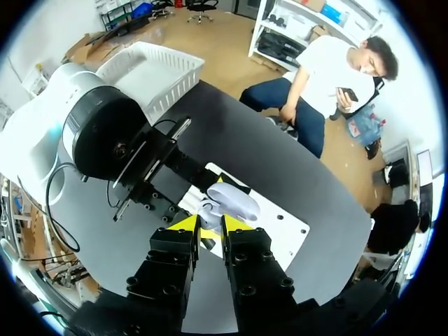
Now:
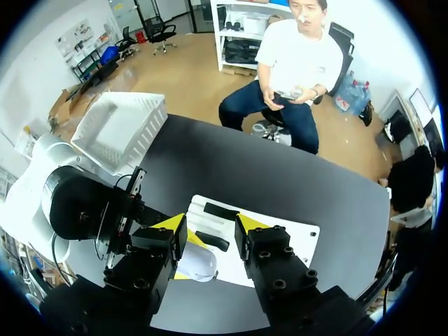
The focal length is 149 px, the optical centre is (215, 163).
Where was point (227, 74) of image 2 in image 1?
[255, 62]
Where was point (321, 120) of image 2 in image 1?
[330, 136]
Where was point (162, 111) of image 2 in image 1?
[196, 75]
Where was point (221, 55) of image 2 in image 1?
[255, 43]
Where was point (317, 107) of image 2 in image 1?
[331, 122]
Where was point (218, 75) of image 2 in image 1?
[246, 60]
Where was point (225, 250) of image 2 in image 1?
hidden
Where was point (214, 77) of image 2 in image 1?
[241, 61]
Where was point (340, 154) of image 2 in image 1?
[337, 173]
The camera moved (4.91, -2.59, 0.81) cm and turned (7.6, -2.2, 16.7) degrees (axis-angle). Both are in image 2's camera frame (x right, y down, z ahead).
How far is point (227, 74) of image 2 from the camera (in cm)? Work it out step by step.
In image 1: (255, 62)
Lens distortion: too large to triangulate
Depth ~ 163.0 cm
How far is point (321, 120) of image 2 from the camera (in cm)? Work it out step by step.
In image 1: (330, 136)
Lens distortion: too large to triangulate
Depth ~ 123.8 cm
